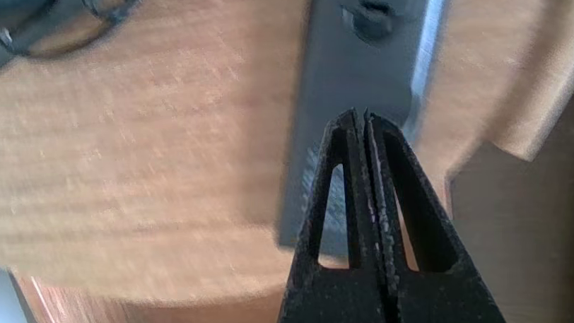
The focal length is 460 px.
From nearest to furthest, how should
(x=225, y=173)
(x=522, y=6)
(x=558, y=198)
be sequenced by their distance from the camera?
(x=522, y=6)
(x=225, y=173)
(x=558, y=198)

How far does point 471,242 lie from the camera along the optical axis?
0.834 m

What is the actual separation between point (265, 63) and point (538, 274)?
2.734ft

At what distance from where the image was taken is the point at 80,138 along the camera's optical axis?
0.225 metres

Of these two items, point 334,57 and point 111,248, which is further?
point 111,248

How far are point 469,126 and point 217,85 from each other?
0.110 metres

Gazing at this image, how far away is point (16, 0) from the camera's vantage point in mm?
153

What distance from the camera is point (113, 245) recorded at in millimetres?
248

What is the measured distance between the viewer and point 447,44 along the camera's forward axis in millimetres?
176

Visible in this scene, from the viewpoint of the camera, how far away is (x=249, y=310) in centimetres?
39.1

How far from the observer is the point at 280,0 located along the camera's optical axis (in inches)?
7.14

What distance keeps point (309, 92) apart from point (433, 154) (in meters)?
0.062

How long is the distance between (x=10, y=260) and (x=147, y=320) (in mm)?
178

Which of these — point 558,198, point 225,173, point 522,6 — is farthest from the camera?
point 558,198

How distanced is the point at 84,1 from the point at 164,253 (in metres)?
0.134

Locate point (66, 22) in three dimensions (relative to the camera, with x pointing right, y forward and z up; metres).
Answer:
(-0.081, 0.168, 0.051)

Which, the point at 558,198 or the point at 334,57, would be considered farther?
the point at 558,198

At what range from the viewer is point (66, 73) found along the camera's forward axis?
213mm

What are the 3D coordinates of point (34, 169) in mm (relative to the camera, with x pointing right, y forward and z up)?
(-128, 238, -4)

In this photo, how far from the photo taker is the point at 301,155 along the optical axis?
18.8cm

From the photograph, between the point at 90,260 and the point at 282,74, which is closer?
the point at 282,74

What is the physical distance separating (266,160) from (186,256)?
0.237 ft

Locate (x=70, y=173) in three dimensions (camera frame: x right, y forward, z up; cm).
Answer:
(-10.8, 23.4, -0.6)
